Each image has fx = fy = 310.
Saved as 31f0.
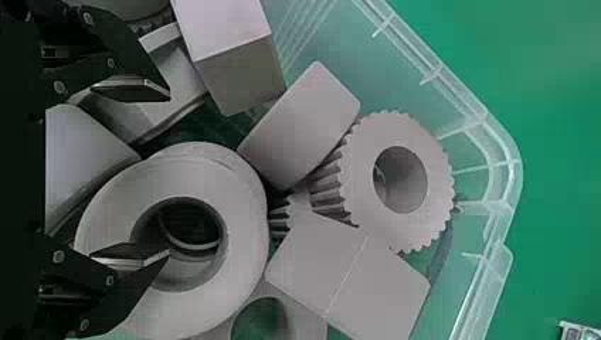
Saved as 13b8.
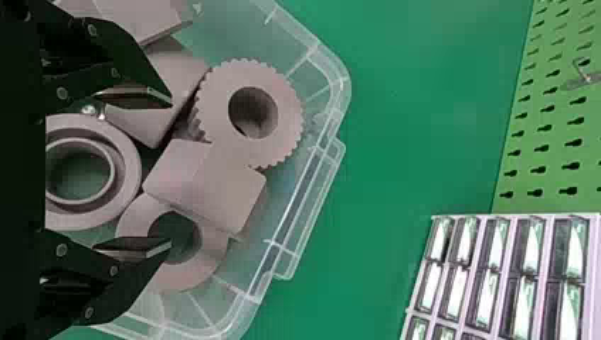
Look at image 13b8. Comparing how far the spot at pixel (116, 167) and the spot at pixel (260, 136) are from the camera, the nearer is the spot at pixel (116, 167).
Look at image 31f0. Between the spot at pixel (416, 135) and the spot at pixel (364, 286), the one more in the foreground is the spot at pixel (364, 286).
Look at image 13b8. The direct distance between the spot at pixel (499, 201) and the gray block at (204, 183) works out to 61.3 centimetres.
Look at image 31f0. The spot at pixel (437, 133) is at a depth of 24.6 centimetres.
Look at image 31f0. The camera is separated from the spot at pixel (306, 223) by 19.0 centimetres.
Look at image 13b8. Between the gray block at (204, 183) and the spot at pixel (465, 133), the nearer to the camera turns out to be the gray block at (204, 183).
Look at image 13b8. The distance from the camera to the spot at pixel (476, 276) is 41.1 centimetres.
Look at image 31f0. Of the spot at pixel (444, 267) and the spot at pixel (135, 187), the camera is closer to the spot at pixel (135, 187).
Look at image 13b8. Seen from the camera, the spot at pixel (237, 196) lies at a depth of 22.9 centimetres.
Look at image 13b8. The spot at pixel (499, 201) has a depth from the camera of 61.1 centimetres.
